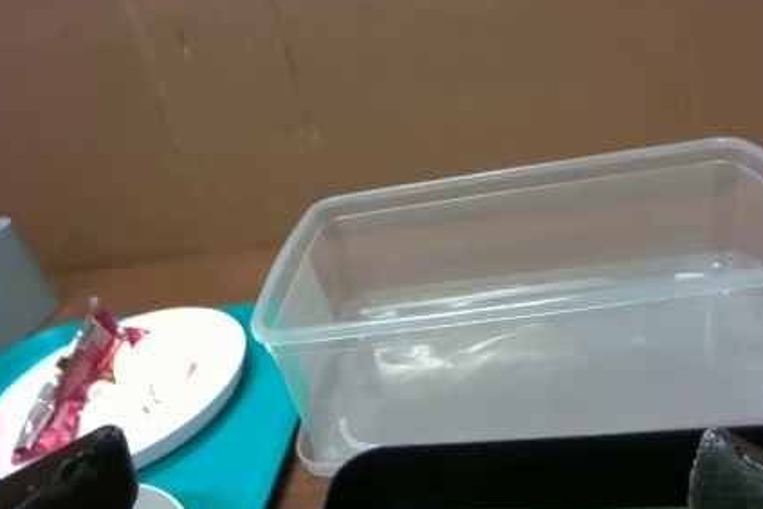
Input: tcp to the white plate at pixel [195, 336] along the approach axis, how far
Output: Approximately 0.330 m.
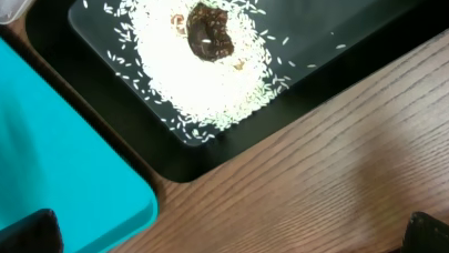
Input: tcp to the teal tray at pixel [22, 160] along the approach axis, how far
Output: Approximately 0.270 m.
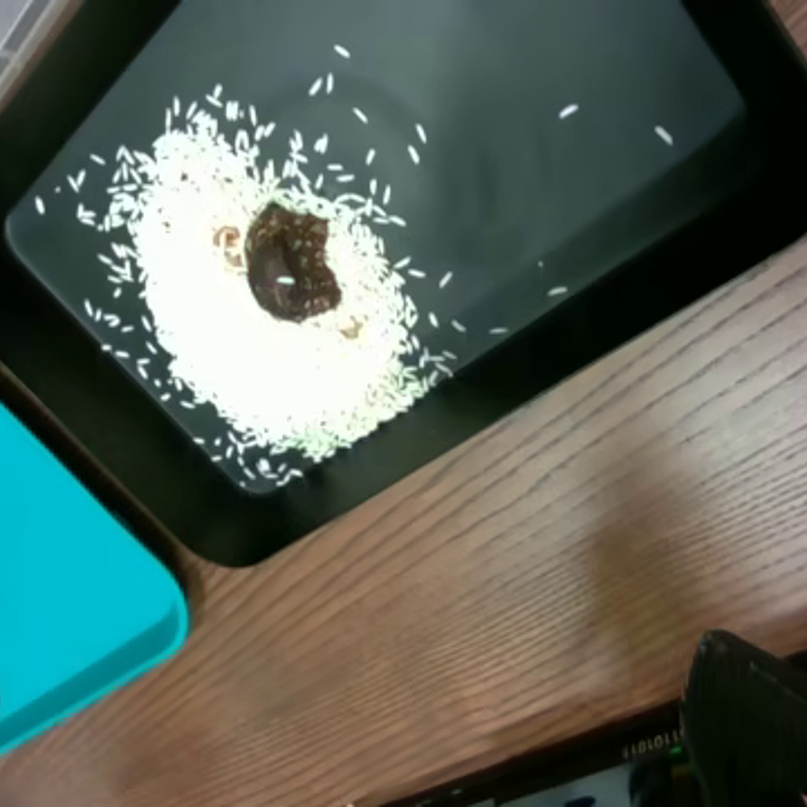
Input: tcp to the black tray at pixel [687, 227] along the approach axis, how far
Output: Approximately 0.172 m.
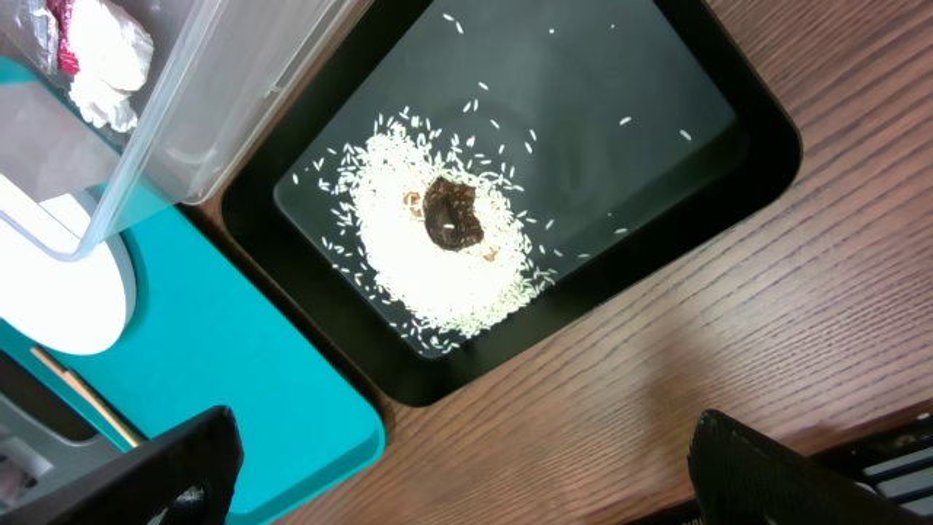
Input: tcp to the black tray at pixel [685, 204] along the approach axis, how far
Output: Approximately 0.171 m.
